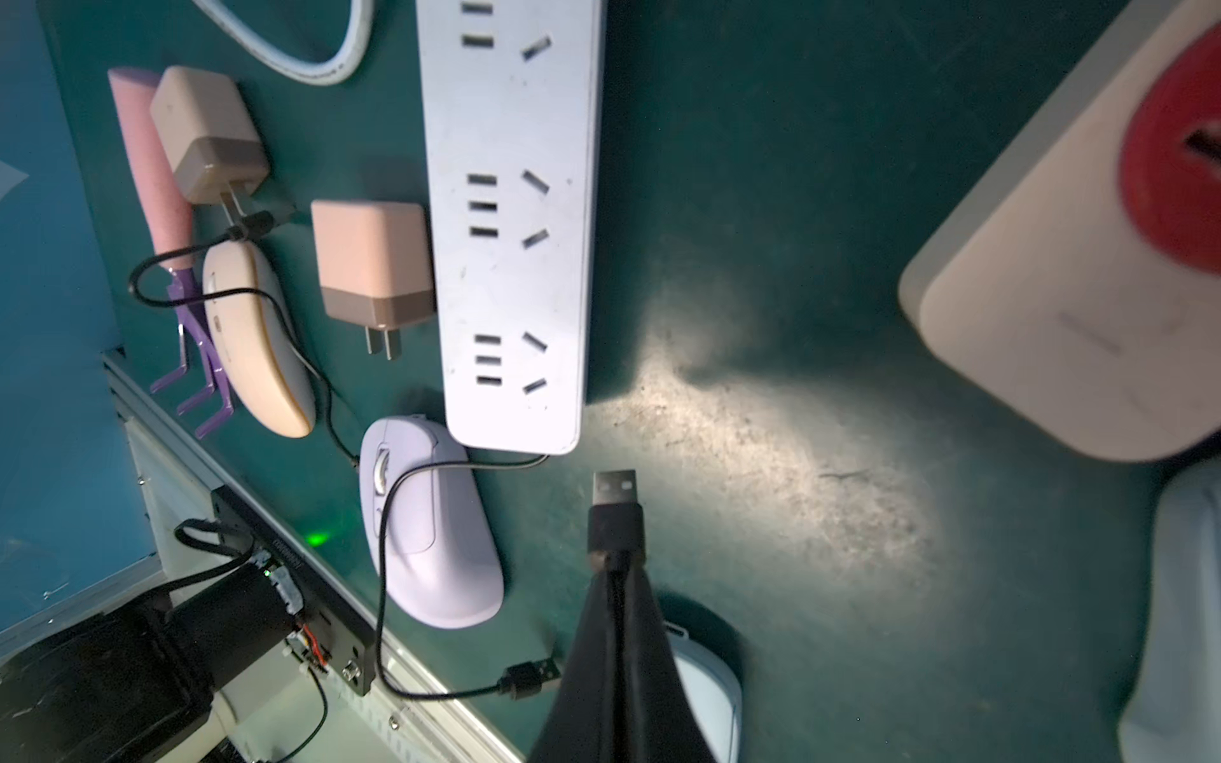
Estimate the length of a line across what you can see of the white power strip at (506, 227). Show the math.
Actual size ≈ 4.6 cm
Opposite edges: (432, 227), (593, 227)
Size in the image = 593 - 432 = 161 px
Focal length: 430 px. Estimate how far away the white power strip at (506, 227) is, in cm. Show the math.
Distance = focal length × actual size / size in the image = 430 × 4.6 / 161 = 12.3 cm
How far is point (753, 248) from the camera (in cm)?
12.1
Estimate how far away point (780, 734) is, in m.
0.162
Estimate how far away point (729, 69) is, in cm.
11.2
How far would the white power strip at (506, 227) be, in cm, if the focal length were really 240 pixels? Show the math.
Distance = focal length × actual size / size in the image = 240 × 4.6 / 161 = 6.9 cm
